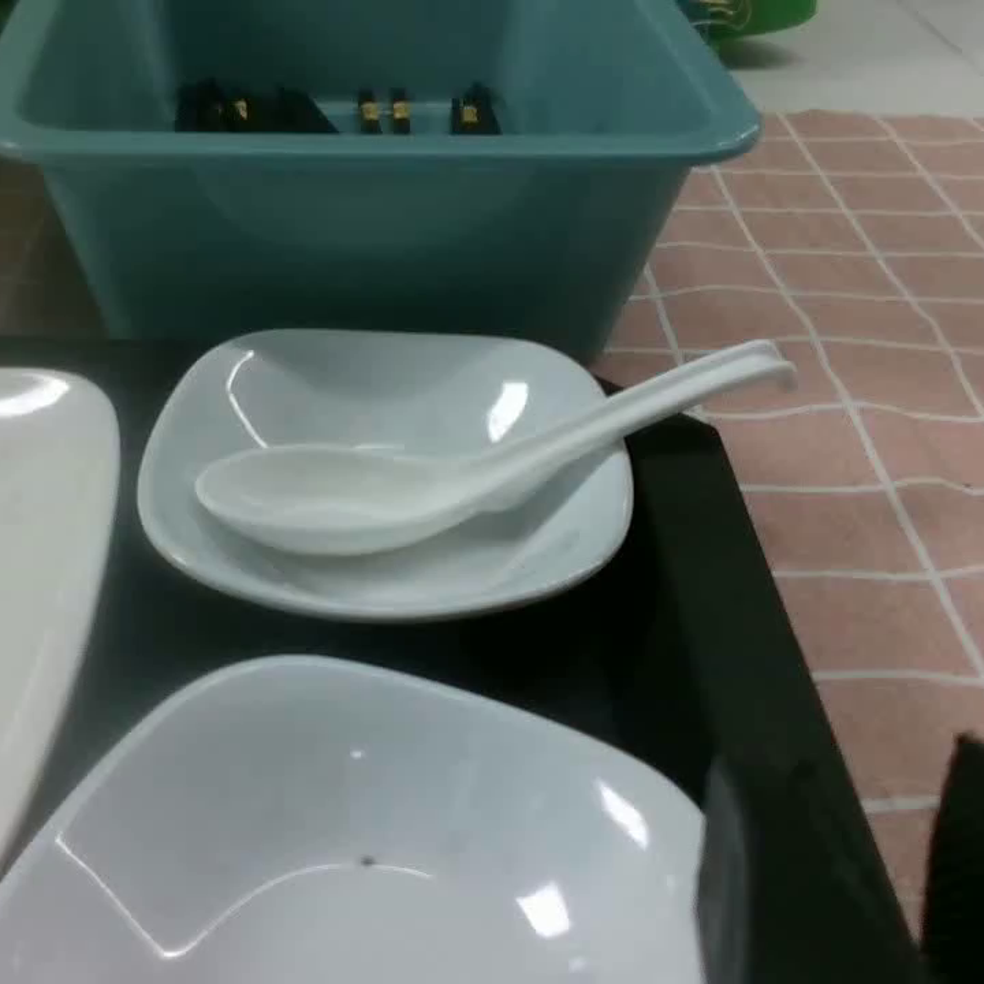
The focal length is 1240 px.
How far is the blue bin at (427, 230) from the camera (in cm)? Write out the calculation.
Actual size ≈ 18.3 cm
Edge pixels: (45, 179), (684, 179)
Size in pixels = 684 - 45 = 639 px
Distance from the camera = focal length × actual size / size in pixels = 1240 × 18.3 / 639 = 35.5 cm
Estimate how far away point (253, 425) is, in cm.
36.0
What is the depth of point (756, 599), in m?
0.30
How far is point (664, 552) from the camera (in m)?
0.31
